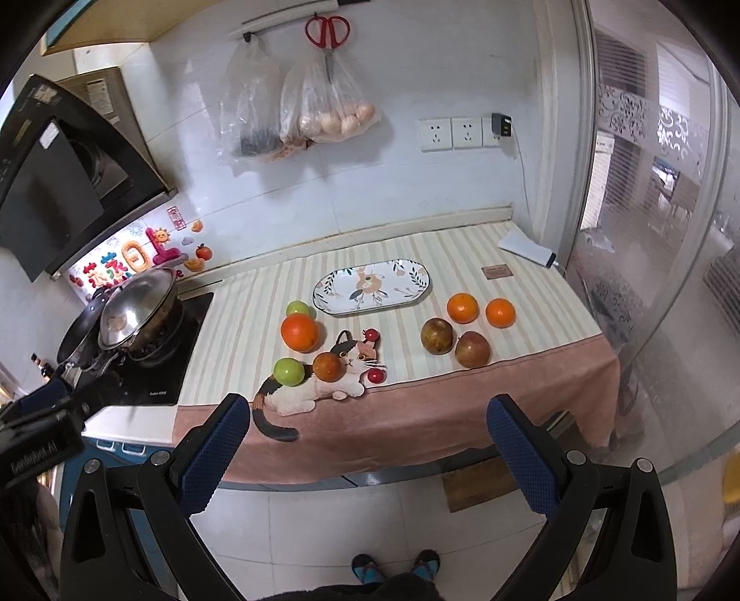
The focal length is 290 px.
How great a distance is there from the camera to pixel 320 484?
1.018 m

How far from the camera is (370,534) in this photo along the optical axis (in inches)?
35.03

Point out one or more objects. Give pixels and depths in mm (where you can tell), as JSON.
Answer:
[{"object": "glass door", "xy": [656, 230]}, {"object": "empty oval flowered plate", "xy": [371, 287], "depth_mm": 685}, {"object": "white box", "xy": [527, 248], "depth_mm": 681}]

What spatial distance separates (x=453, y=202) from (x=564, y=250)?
386 millimetres

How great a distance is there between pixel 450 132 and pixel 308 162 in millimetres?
376

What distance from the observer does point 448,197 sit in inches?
29.94

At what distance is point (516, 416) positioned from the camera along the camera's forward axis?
0.295 feet

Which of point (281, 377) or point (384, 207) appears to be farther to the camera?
point (384, 207)

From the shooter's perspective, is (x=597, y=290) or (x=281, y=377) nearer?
(x=281, y=377)

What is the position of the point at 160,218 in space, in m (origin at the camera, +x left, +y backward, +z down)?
(0.638, -0.675, -0.293)

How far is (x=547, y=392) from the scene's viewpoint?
1.470 feet

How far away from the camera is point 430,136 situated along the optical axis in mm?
621

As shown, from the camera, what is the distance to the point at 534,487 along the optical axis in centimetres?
6.6

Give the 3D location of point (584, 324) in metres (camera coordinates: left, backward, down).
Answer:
(-0.475, -0.498, 0.024)

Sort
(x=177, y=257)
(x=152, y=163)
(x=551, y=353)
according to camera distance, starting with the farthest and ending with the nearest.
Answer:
(x=177, y=257)
(x=152, y=163)
(x=551, y=353)

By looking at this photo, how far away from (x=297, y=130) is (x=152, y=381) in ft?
2.389

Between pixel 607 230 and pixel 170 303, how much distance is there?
3.804ft

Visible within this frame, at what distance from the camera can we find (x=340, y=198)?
73.6 cm
